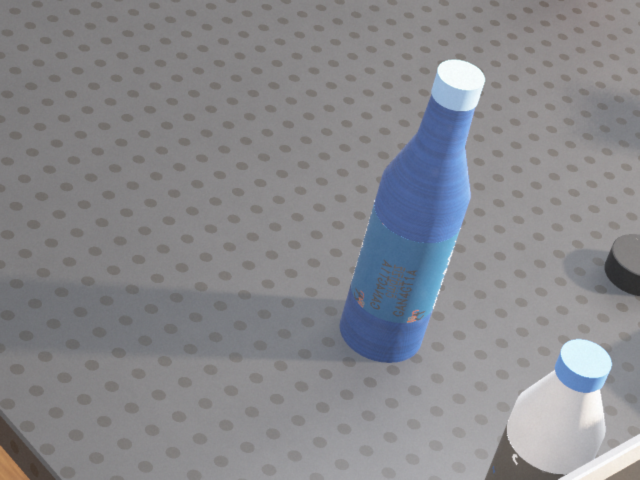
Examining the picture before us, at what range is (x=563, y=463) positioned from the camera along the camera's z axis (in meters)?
1.021

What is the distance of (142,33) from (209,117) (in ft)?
0.378

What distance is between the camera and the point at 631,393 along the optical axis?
1.241 meters

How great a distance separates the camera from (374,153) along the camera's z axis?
4.550 ft

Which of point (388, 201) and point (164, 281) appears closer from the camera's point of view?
point (388, 201)

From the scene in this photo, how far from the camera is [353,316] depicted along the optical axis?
1205 millimetres

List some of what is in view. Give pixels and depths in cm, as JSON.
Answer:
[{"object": "bottle", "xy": [556, 419], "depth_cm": 101.1}]

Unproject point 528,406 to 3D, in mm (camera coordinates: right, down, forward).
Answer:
(123, 98, 1024)

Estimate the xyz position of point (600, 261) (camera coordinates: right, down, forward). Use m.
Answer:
(0.216, 0.017, 1.343)

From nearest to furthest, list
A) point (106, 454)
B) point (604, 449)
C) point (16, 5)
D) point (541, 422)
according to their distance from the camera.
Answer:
point (541, 422) < point (106, 454) < point (604, 449) < point (16, 5)

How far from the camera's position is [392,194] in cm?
113.0

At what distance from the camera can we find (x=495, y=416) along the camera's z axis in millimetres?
1198

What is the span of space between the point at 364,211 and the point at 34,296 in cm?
27.4

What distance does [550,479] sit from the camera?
1.031 m

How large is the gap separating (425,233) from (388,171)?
0.155 ft

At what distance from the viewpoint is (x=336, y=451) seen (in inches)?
45.11

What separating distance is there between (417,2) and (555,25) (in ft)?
0.421

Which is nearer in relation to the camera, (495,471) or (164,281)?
(495,471)
